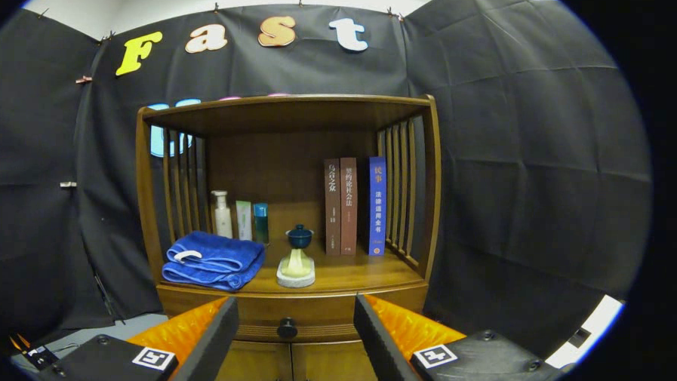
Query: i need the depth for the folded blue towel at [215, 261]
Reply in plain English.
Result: 0.419m from the camera.
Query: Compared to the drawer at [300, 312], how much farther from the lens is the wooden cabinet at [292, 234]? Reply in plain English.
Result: I'd say 0.248m.
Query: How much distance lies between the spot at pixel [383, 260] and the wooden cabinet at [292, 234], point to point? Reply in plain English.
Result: Just about 0.253m.
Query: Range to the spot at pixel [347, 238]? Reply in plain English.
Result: Its depth is about 0.610m.
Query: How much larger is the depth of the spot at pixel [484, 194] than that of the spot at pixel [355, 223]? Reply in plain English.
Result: Around 0.267m, I think.
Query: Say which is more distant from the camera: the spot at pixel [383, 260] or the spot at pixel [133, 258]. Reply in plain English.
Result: My answer is the spot at pixel [133, 258].
